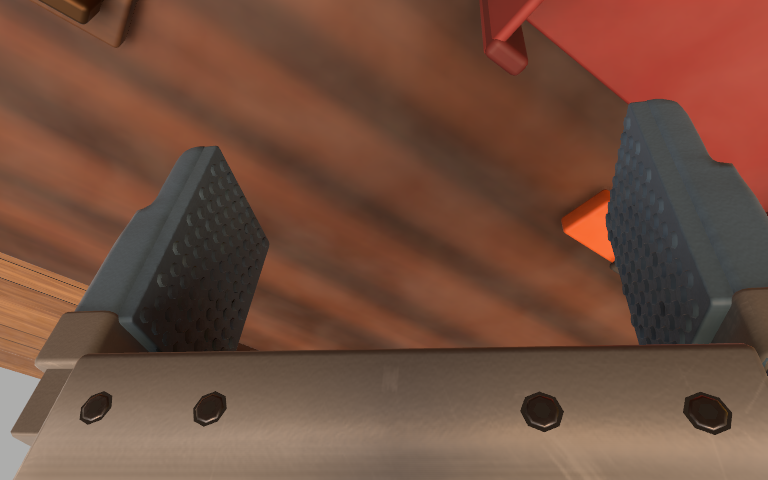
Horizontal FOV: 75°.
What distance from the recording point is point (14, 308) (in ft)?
6.32

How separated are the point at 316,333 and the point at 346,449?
0.28m

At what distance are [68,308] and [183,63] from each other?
80.60 inches

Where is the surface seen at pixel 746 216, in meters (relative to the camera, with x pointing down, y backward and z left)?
(-0.004, -0.081, -0.058)

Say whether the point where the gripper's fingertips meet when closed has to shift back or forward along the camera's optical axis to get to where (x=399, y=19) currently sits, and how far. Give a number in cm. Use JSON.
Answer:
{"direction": "forward", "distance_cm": 4.6}

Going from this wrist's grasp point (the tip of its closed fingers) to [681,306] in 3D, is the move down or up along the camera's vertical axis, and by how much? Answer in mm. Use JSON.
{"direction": "down", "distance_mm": 25}

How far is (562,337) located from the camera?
1.042 feet

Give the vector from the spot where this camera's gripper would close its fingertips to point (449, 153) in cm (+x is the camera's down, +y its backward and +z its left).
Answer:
(-2.3, -8.7, -1.9)

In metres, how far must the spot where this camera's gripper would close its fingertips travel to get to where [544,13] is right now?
0.08

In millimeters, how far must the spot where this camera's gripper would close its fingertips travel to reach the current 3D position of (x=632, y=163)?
50

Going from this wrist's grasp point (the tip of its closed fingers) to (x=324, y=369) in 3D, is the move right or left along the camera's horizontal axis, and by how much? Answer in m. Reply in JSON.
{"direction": "left", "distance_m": 0.017}

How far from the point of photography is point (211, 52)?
0.629 feet

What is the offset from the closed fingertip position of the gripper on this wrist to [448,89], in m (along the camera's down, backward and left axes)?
(-0.044, -0.064, -0.016)

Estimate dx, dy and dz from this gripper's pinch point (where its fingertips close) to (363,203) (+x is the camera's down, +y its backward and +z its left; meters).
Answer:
(-0.003, -0.114, 0.019)

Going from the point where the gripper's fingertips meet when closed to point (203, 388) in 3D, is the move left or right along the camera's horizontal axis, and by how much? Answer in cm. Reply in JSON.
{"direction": "left", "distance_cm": 3.4}

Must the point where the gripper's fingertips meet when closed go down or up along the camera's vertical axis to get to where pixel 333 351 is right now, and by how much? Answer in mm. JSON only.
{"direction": "down", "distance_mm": 30}

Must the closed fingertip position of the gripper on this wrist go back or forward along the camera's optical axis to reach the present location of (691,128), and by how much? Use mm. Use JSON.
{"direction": "back", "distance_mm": 32}

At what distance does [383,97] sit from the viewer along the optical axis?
7.86 inches

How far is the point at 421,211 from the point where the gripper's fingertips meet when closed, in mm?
115
